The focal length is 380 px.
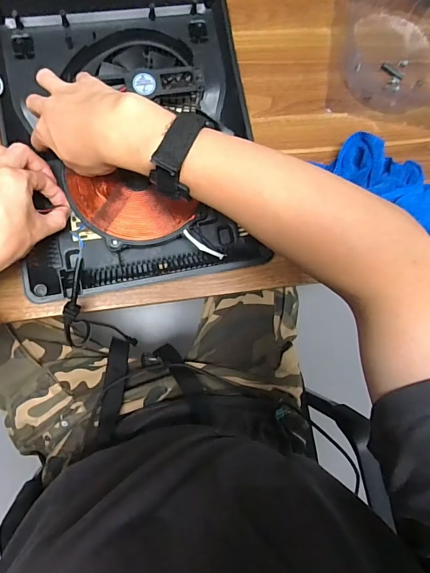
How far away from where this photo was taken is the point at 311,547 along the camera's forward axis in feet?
0.784

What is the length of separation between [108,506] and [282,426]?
1.127 ft

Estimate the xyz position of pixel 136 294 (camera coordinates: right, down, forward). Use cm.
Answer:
(-9.5, 1.0, 46.1)

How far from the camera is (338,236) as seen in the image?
26.3cm

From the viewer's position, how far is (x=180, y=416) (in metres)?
0.549

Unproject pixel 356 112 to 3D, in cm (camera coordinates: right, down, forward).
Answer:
(19.3, -23.8, 53.3)

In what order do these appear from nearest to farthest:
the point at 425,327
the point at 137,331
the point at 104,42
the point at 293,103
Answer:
the point at 425,327
the point at 104,42
the point at 293,103
the point at 137,331

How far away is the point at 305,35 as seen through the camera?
53.8cm

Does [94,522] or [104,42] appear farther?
[104,42]

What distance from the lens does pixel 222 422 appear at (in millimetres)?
544

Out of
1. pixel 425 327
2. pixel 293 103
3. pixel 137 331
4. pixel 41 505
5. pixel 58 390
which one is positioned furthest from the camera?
pixel 137 331

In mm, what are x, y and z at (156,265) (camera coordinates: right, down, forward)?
(-69, -24, 447)

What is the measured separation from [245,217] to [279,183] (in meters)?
0.035

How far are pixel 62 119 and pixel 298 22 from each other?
15.30 inches

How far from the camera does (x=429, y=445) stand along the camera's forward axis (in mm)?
223

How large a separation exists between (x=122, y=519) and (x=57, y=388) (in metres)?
0.341

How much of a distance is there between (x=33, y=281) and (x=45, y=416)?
282mm

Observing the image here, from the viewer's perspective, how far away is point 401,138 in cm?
55.3

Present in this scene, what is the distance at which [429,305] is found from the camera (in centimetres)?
25.0

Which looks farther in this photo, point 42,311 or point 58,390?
point 58,390

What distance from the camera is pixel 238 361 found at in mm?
632

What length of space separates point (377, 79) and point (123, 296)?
0.461 m

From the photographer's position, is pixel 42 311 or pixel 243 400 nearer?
pixel 42 311
